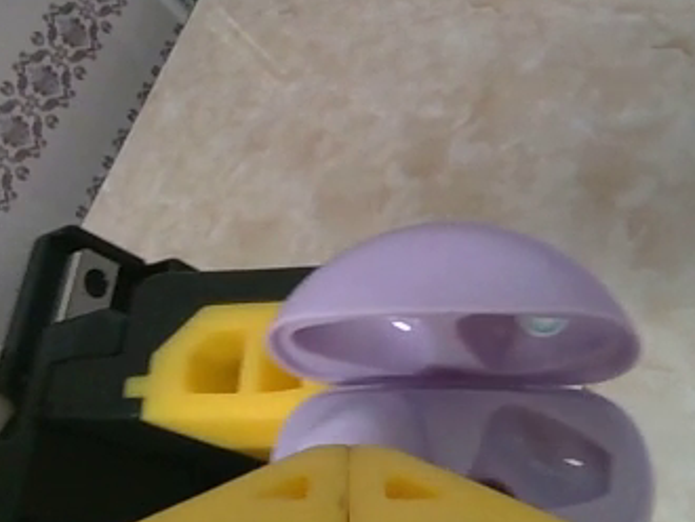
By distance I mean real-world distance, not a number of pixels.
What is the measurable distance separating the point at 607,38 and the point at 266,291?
470 mm

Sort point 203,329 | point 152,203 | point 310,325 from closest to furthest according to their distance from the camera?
point 310,325 → point 203,329 → point 152,203

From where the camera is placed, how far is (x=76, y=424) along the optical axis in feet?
0.451

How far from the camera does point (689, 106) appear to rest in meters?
0.484

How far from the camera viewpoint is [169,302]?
141mm

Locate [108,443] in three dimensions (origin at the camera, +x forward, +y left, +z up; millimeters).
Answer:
(146, 41, -31)

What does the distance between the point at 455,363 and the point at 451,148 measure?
0.471 m

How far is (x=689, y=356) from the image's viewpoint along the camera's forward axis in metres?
0.422

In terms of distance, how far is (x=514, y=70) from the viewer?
0.570 m

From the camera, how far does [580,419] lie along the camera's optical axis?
0.108 m

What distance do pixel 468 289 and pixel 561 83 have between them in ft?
1.557

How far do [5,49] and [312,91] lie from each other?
313mm

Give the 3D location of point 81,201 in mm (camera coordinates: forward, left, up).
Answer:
(849, 274, 62)

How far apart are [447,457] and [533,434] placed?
0.012 m

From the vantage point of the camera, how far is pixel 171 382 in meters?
0.133

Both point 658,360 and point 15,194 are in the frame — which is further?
point 15,194

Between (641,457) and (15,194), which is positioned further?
(15,194)

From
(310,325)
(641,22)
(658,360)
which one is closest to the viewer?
(310,325)

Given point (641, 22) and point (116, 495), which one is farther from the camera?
point (641, 22)

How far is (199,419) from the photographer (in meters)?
0.130

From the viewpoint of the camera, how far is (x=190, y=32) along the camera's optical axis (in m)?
0.826

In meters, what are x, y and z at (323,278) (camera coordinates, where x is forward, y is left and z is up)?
(0.108, 0.003, -0.002)
